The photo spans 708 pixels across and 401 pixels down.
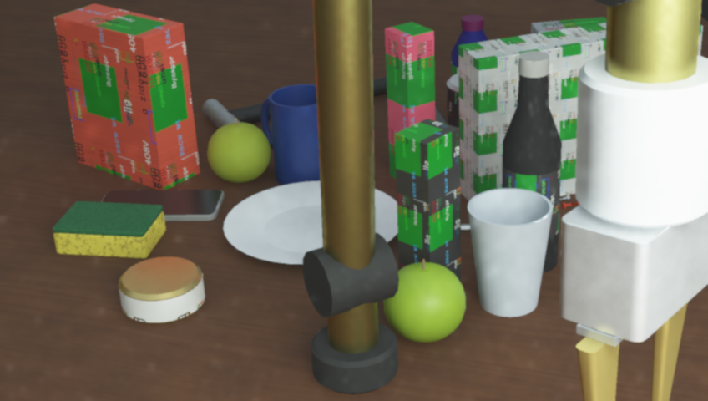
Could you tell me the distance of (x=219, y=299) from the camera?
121.6 centimetres

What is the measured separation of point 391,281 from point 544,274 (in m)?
0.263

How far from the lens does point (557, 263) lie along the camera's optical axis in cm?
125.0

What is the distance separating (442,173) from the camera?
3.684ft

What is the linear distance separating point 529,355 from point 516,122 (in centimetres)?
23.7

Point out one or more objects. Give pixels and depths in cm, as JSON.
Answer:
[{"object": "box", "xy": [408, 79], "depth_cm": 137.1}, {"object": "phone", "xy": [174, 202], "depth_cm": 140.8}]

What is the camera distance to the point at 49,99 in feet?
5.780

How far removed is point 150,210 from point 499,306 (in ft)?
1.398

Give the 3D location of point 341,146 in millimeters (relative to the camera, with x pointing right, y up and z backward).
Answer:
(-10, 44, -956)

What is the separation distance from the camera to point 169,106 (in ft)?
4.681

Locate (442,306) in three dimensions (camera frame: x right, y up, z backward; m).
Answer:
(0.082, -0.098, -1.087)

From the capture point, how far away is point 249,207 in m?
1.376

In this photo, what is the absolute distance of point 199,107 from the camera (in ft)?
5.596

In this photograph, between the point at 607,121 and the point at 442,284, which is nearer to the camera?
the point at 607,121

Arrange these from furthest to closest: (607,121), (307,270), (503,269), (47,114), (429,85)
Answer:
1. (47,114)
2. (429,85)
3. (503,269)
4. (307,270)
5. (607,121)

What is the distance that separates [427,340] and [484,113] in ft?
1.045

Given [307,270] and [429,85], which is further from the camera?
[429,85]

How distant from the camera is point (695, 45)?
589 millimetres
